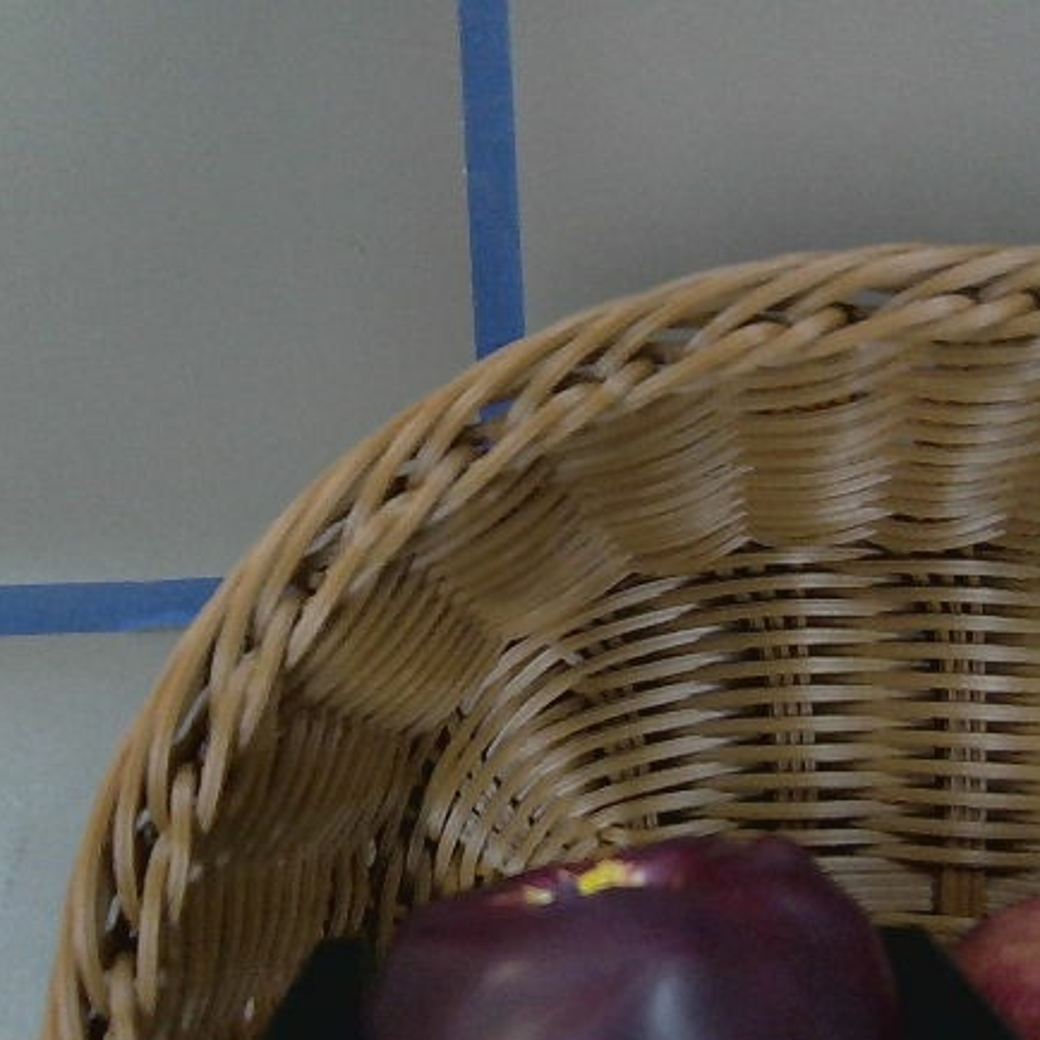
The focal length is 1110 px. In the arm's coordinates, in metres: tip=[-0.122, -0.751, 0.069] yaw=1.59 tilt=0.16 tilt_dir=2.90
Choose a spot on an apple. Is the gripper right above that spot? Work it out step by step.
Apple: pixel (679, 993)
Going straight down, the gripper lands at: (614, 976)
Offset right in the image ≈ 0.004 m
Offset up in the image ≈ 0.008 m
Image right, in the arm's axes = (cos(yaw), sin(yaw)) = (cos(1.59), sin(1.59)) = (-0.019, 1.000)
Image up, in the arm's axes = (-sin(yaw), cos(yaw)) = (-1.000, -0.019)
Move = offset right · image right + offset up · image up = 0.004 · (-0.019, 1.000) + 0.008 · (-1.000, -0.019) = (-0.008, 0.004) m
Target = tip + move = (-0.122, -0.751) + (-0.008, 0.004) = (-0.130, -0.747) m
Distance to move = √((-0.008)² + 0.004²) = 0.009 m
Lined up (within 0.02 m)? 0.009 < 0.02, so yes
